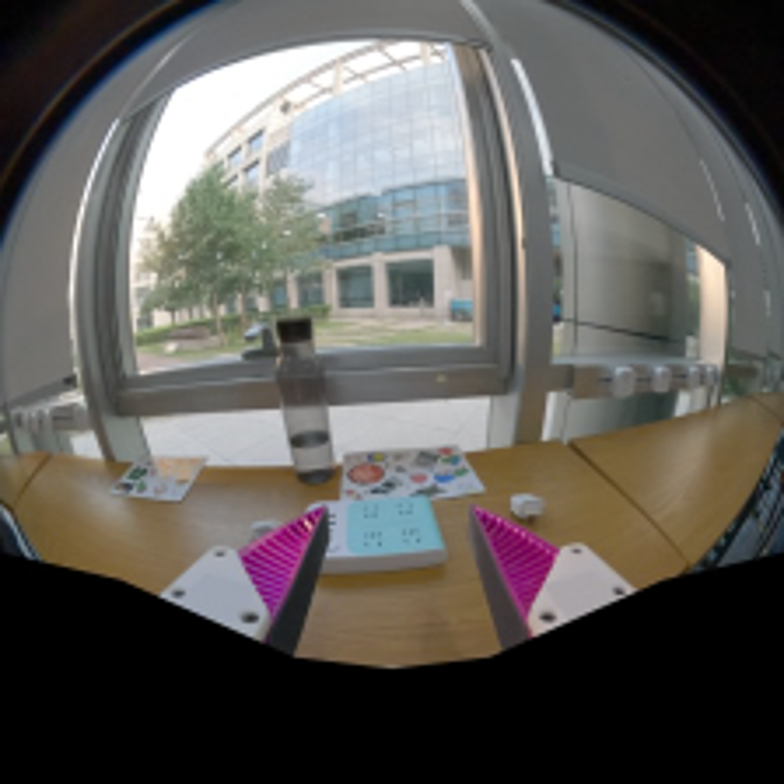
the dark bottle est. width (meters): 0.061
